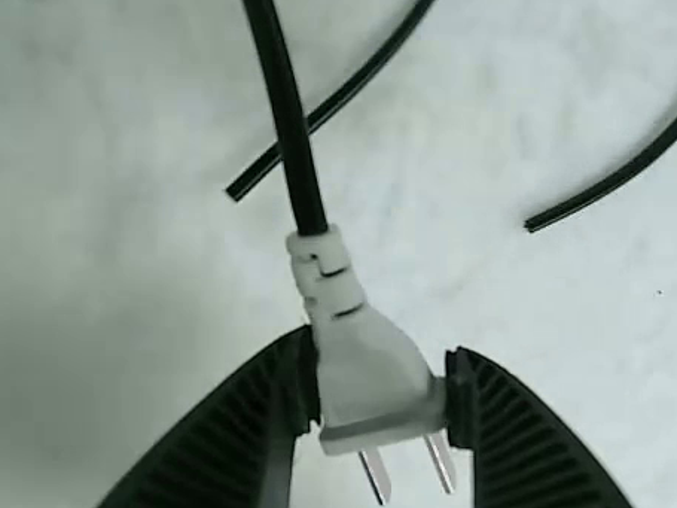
1. What's the depth to the spot at pixel [151, 69] (metres)?
0.190 meters.
2. Please give distance of the spot at pixel [5, 115] from the white two-prong plug at [365, 376]. Measure in metres.
0.136 meters.
3. Need depth of the spot at pixel [322, 507] from the camera. Measure in metres.
0.217 meters.
